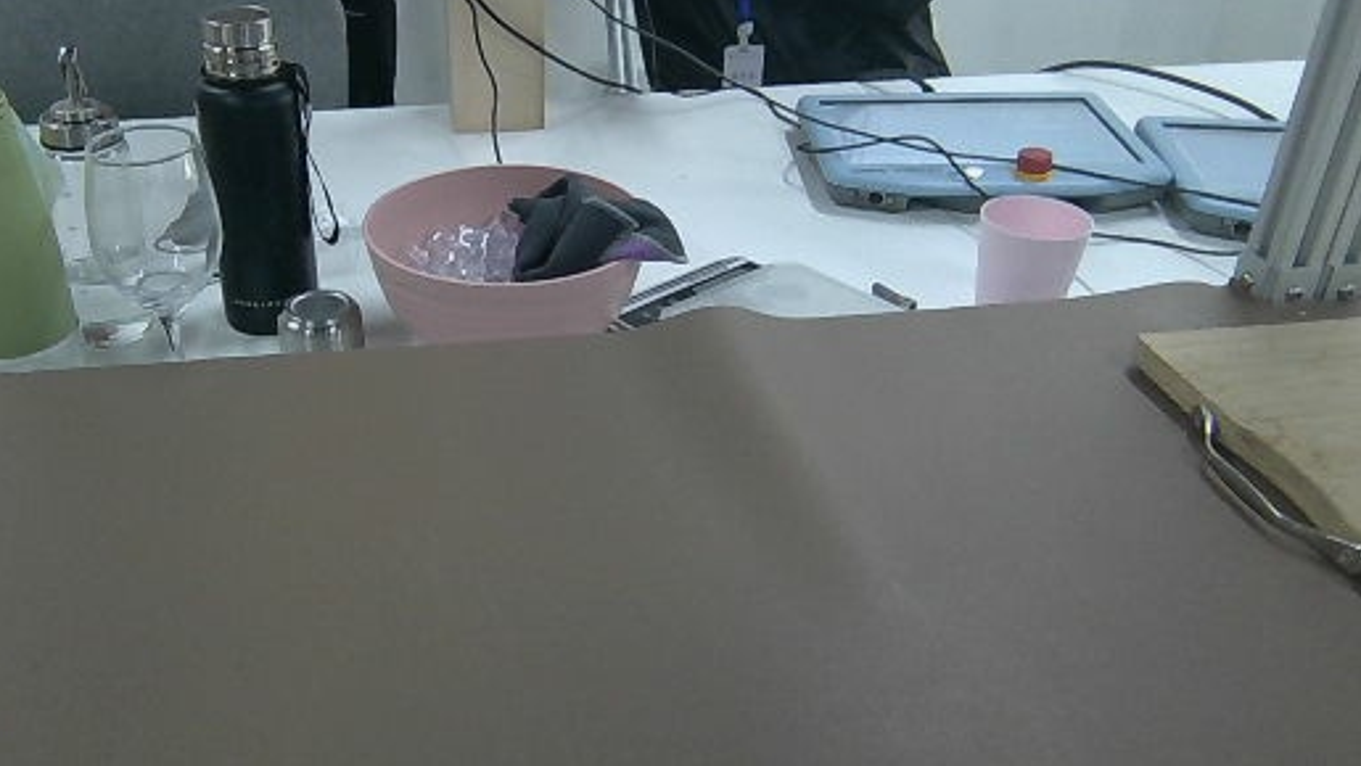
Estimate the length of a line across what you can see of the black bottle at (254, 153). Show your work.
Actual size ≈ 22.8 cm
Edge pixels: (247, 6), (263, 333)
Apparent size = √((263 - 247)² + (333 - 6)²) = 327 px
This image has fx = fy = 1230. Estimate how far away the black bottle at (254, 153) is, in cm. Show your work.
Depth = focal length · actual size / apparent size = 1230 · 22.8 / 327 = 85.8 cm
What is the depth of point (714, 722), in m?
0.45
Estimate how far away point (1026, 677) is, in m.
0.47
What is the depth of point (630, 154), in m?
1.21
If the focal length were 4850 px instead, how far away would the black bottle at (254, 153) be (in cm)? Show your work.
Depth = focal length · actual size / apparent size = 4850 · 22.8 / 327 = 338.2 cm
